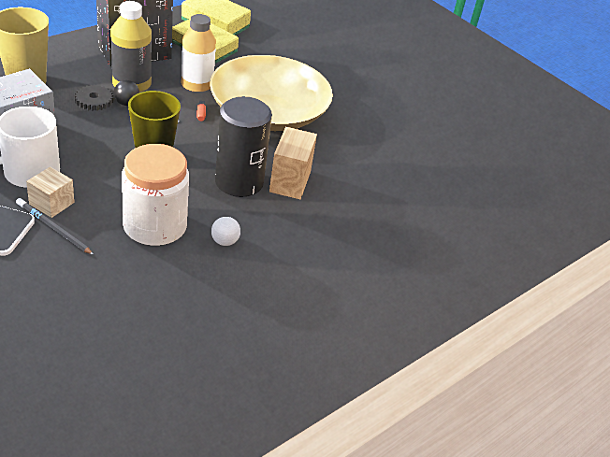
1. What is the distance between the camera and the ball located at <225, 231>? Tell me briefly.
About 993 millimetres from the camera.
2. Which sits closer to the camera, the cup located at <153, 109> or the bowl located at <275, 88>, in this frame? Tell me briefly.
The cup sits closer.
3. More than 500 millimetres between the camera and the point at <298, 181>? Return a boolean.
true
